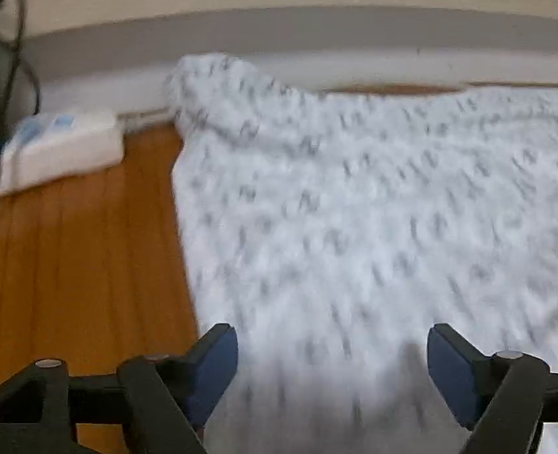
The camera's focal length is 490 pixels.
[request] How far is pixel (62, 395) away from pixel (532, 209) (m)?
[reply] Measured in 3D, the distance from pixel (62, 395) to pixel (532, 209) is 0.268 m.
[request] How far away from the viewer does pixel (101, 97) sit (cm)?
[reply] The distance from the camera to pixel (101, 97) is 35.9 cm.
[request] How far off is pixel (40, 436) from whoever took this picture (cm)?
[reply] The z-distance from the camera to pixel (40, 436) is 6.9 cm.
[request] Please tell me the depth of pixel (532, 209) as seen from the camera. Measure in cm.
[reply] The distance between the lens and pixel (532, 209) is 26.6 cm.
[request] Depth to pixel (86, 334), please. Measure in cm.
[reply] Seen from the camera, pixel (86, 334) lies at a depth of 20.0 cm.
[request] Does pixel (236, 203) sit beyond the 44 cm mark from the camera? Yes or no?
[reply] no
